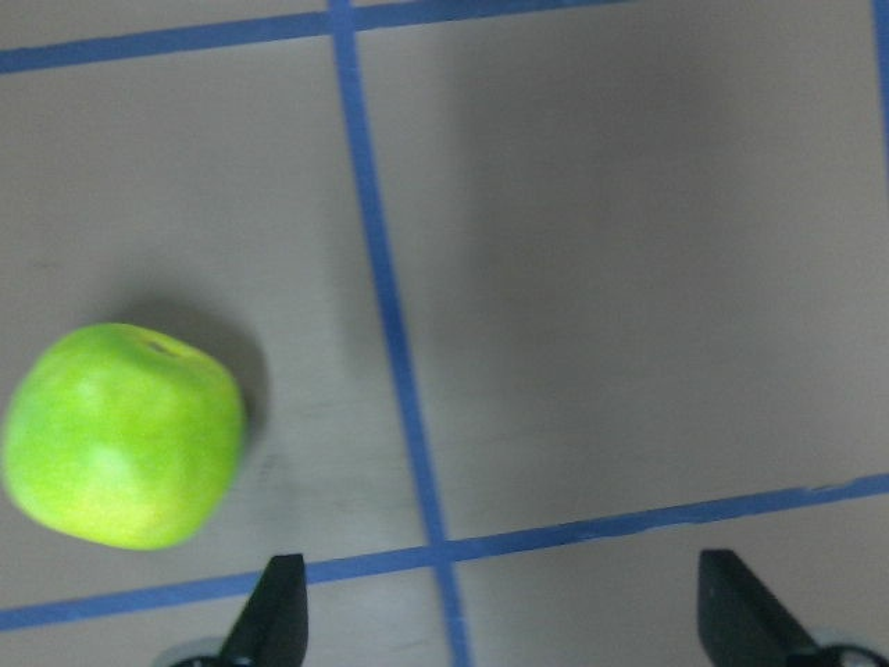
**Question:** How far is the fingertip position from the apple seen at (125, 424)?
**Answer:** I estimate 13.6 cm.

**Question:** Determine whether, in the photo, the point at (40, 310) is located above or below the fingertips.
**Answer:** In the photo, the point at (40, 310) is above the fingertips.

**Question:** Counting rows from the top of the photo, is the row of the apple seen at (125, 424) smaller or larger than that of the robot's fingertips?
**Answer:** The row number is smaller for the apple seen at (125, 424).

